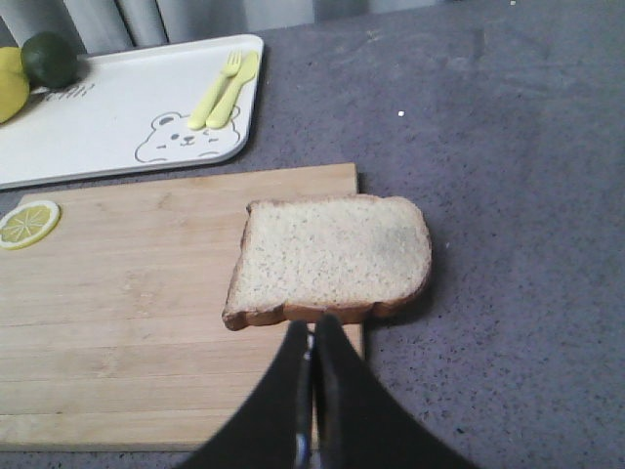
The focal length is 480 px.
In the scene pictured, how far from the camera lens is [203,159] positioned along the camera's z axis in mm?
470

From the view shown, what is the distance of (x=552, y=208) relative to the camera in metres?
0.37

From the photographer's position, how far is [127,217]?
16.65 inches

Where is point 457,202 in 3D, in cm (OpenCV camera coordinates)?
(12.1, -1.7, 39.2)

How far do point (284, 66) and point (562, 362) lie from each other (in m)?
0.45

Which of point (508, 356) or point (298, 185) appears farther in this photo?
point (298, 185)

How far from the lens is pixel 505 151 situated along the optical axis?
424 millimetres

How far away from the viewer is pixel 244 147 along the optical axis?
495 mm

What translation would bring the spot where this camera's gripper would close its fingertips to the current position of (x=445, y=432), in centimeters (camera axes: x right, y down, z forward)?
(7.4, 8.6, 15.6)

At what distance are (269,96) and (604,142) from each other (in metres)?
0.34

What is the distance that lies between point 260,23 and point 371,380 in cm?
71.0

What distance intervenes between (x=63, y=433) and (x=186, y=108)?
37.2cm

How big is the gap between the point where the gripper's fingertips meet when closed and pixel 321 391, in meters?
0.03

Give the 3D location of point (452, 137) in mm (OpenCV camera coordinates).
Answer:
(134, -80, 450)

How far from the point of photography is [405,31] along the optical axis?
0.61 meters

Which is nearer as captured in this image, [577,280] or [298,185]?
[577,280]

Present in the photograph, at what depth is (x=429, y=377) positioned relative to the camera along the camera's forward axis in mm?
296

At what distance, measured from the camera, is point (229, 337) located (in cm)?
32.2

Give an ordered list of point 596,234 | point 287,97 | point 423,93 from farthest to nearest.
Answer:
point 287,97, point 423,93, point 596,234

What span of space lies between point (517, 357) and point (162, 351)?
227 mm

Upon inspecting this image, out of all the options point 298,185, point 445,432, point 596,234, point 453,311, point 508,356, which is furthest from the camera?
point 298,185

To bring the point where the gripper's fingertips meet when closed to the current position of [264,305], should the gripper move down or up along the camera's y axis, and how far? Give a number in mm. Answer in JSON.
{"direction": "down", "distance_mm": 22}

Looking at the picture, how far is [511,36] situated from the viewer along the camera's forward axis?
557 millimetres

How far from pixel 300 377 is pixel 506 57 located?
1.757 ft

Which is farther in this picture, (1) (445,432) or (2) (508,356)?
(2) (508,356)

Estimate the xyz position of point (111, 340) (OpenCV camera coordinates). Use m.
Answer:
(-0.137, 0.081, 0.335)

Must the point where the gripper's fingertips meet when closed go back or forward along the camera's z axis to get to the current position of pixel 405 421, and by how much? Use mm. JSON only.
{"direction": "back", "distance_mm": 46}
